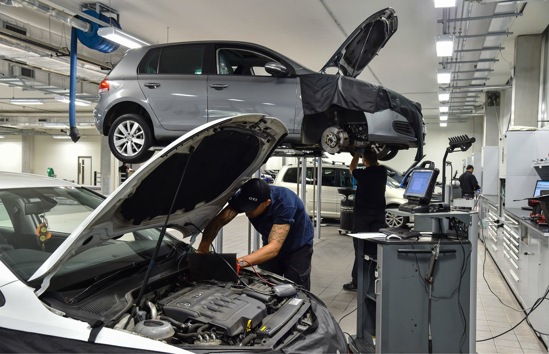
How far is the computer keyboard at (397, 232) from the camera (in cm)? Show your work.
Endpoints: (379, 229), (418, 236)
Actual size ≈ 33.6 cm
Apparent size = √((418 − 379)² + (236 − 229)²) = 40 px
Focal length ≈ 380 px
Distance from the camera = focal length × actual size / apparent size = 380 × 33.6 / 40 = 319.2 cm
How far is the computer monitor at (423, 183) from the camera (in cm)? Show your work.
Endpoints: (434, 168), (423, 203)
Actual size ≈ 32.5 cm
Apparent size = √((434 − 423)² + (203 − 168)²) = 37 px
Distance from the camera = focal length × actual size / apparent size = 380 × 32.5 / 37 = 333.8 cm
